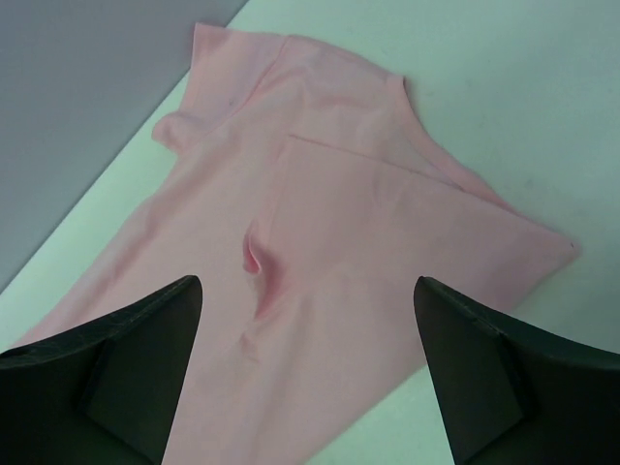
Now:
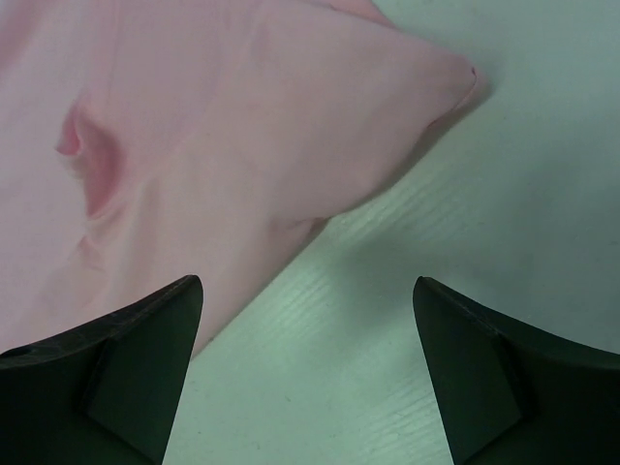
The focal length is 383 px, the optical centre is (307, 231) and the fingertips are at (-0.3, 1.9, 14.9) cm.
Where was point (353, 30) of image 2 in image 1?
[482, 209]
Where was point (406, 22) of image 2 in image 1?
[522, 209]
